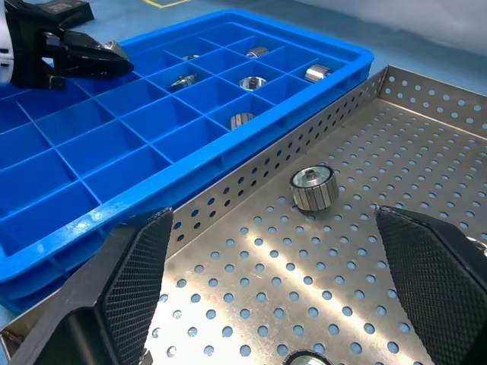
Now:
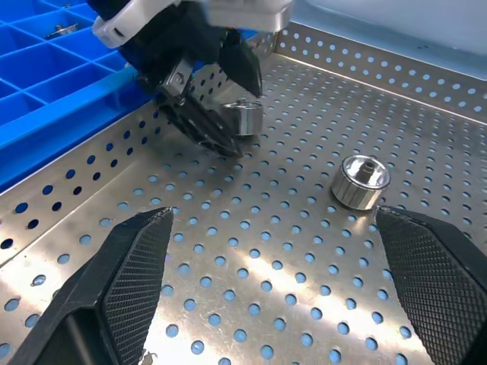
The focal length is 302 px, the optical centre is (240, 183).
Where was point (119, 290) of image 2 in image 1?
on the gripper
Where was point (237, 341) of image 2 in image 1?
out of view
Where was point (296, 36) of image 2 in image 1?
[404, 83]
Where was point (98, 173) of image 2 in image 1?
[200, 221]
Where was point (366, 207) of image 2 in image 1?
hidden
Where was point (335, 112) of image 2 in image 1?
[441, 173]
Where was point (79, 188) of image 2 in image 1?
[183, 233]
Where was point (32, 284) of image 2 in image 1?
hidden
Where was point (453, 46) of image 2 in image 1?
out of view
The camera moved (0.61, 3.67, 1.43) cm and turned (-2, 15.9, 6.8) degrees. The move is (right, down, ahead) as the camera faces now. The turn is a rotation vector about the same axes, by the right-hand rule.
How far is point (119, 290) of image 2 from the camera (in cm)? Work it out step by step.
Match in image 1: it moves with the camera, so can't triangulate
Estimated depth ≈ 6.3 cm
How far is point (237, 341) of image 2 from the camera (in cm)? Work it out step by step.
Match in image 1: out of view, so can't triangulate
Estimated depth ≈ 15.8 cm
